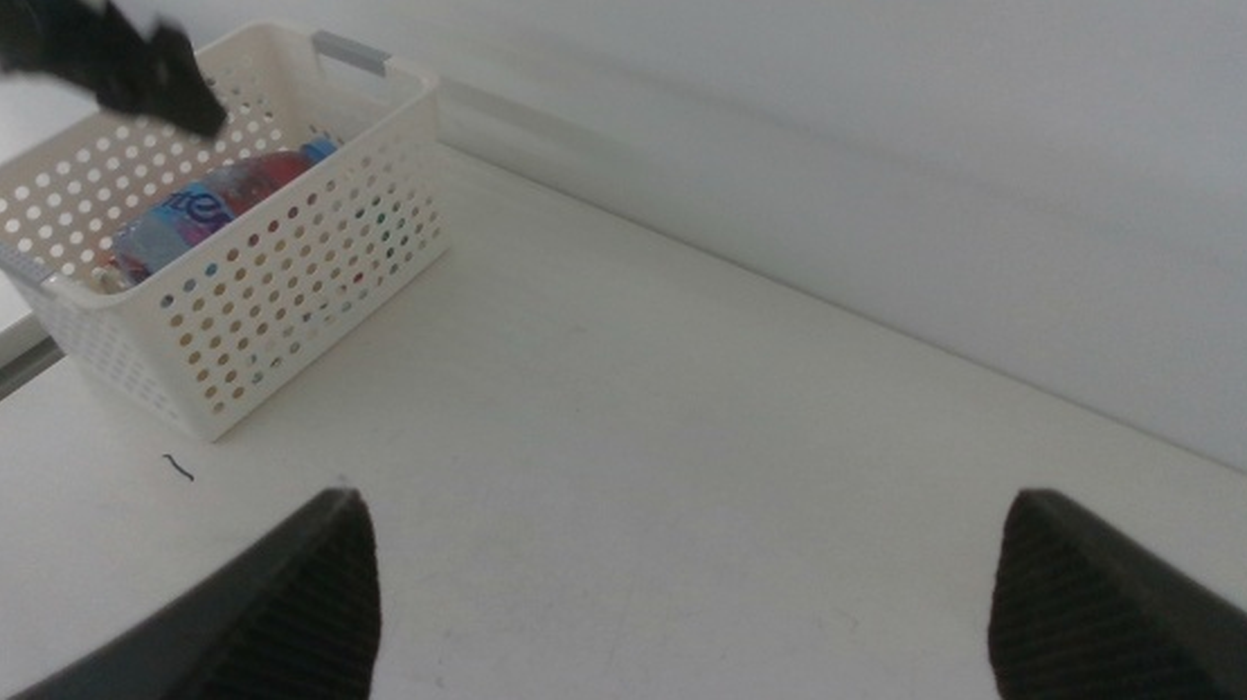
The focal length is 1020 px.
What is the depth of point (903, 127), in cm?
58.8
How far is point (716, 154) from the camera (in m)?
0.698
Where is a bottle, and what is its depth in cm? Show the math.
Position in the image: (212, 201)
Endpoints: (116, 264), (286, 151)
Apparent size = sqrt((286 - 116)**2 + (264 - 151)**2) = 204 px
True size ~ 13.3 cm
Distance = focal length * true size / apparent size = 1020 * 13.3 / 204 = 66.5 cm
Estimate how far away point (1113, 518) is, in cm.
58.6
